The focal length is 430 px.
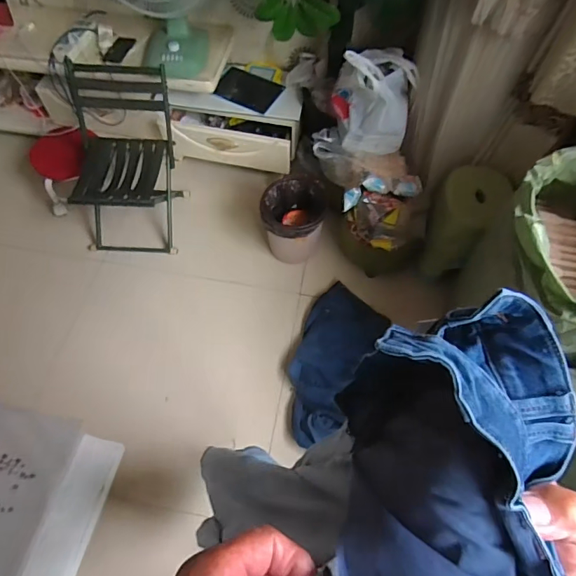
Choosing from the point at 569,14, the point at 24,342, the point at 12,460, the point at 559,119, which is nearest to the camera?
the point at 12,460

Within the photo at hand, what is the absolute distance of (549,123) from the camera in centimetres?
131.0

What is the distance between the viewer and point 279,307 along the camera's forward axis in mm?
1706

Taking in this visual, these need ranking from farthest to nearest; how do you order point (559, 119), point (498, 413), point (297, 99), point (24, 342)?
point (297, 99)
point (24, 342)
point (559, 119)
point (498, 413)

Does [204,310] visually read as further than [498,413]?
Yes

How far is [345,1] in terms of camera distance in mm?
1453

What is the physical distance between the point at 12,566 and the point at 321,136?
4.985 ft

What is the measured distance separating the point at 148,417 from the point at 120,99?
4.165 ft

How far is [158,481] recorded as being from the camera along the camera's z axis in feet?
4.361

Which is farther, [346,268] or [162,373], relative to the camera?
[346,268]

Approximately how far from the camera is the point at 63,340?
1.554 m

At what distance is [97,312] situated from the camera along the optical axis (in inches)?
65.61

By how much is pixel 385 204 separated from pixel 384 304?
45.1 centimetres

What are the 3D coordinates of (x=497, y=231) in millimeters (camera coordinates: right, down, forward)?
(604, -162, 1248)

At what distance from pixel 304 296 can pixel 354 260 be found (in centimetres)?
25.7

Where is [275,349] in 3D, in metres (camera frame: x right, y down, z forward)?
(-0.047, 0.224, 1.583)

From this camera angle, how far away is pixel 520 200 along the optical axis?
3.280 feet

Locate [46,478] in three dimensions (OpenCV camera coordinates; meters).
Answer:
(-0.548, 0.432, 0.985)

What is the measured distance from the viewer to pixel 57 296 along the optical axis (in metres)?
1.646

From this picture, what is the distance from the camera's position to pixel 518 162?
4.627 ft

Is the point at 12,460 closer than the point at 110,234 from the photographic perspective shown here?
Yes

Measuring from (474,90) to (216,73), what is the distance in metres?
1.022

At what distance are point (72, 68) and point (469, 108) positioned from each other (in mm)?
1401
